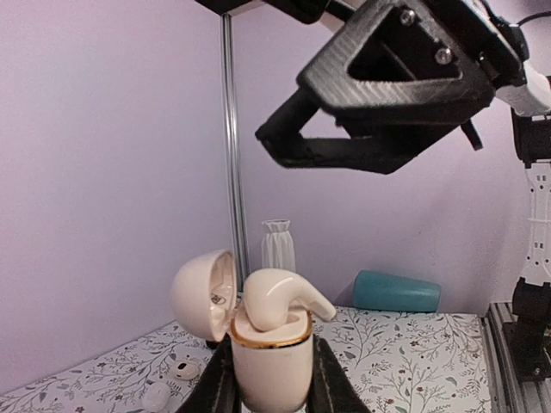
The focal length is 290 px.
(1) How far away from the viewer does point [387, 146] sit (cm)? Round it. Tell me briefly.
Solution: 12 cm or so.
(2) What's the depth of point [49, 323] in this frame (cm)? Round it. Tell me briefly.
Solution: 42 cm.
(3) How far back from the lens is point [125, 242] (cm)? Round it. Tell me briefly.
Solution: I'd say 59 cm.
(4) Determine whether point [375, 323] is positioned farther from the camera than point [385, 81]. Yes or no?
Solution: Yes
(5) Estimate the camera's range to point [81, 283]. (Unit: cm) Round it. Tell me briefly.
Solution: 49 cm from the camera.
